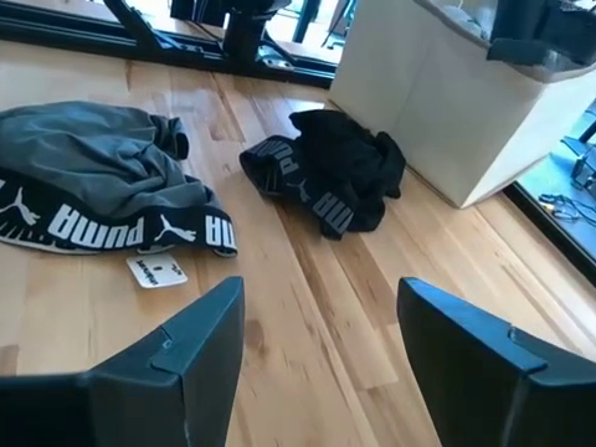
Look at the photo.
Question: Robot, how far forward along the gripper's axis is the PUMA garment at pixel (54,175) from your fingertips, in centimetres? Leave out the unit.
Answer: 20.9

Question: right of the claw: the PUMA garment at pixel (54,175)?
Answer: no

